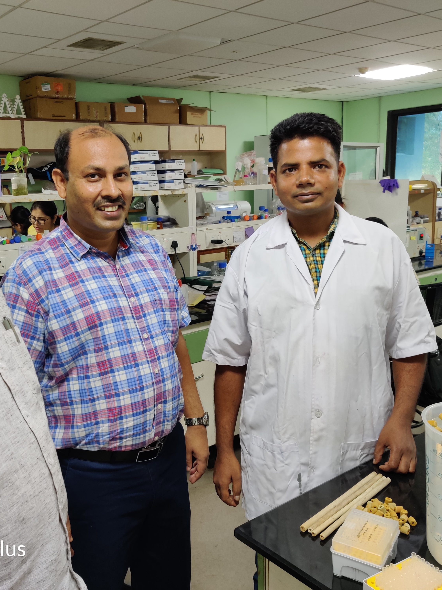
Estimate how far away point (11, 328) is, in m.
1.001
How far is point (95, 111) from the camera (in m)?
5.664
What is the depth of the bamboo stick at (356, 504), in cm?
97.4
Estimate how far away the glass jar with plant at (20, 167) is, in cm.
278.7
